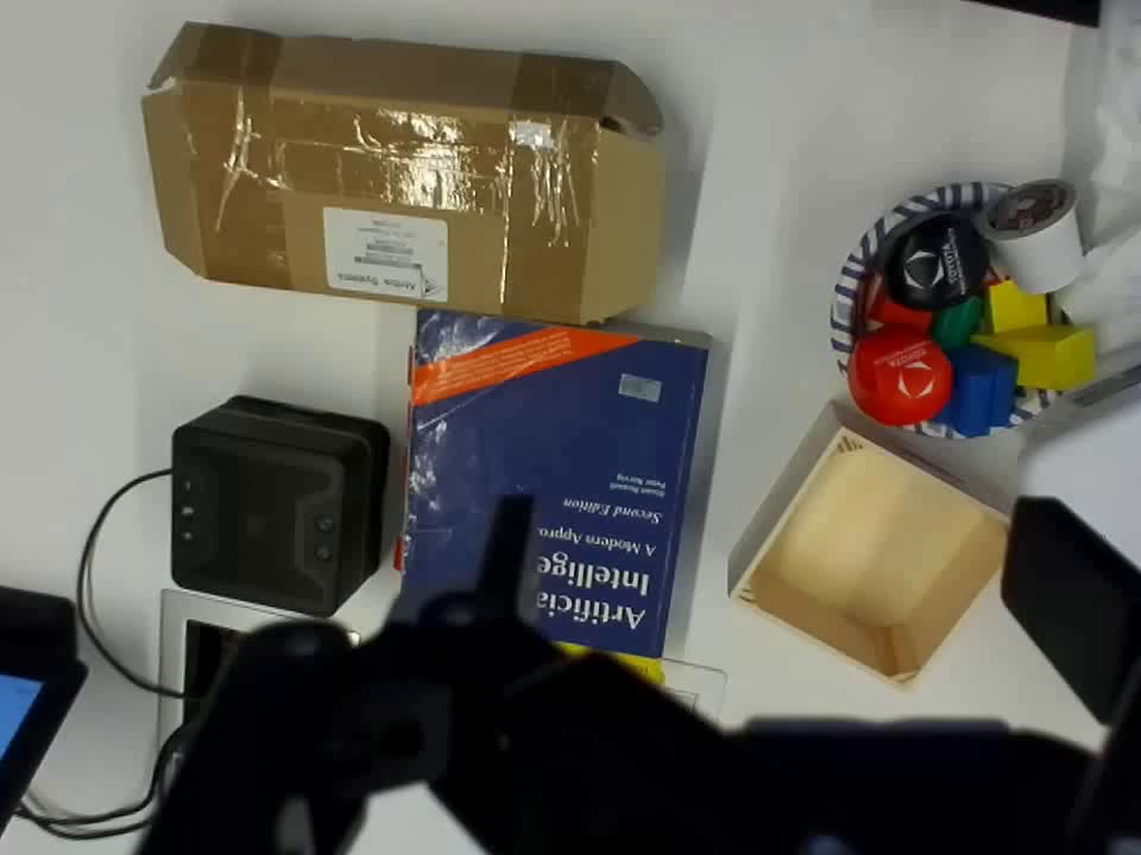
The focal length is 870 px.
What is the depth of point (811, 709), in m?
0.63
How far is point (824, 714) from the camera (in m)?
0.63
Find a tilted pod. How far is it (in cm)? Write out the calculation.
Position in the image: (1039, 242)
Endpoints: (1016, 187), (1059, 290)
Size in the image = √((1059 − 1016)² + (290 − 187)²) = 112 px
True size ≈ 6.1 cm
Depth = focal length × true size / size in the image = 870 × 6.1 / 112 = 47.4 cm
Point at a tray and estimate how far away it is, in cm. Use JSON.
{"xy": [859, 539], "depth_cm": 59.3}
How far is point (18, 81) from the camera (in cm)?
53.9
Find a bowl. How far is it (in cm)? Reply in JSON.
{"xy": [850, 291], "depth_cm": 50.6}
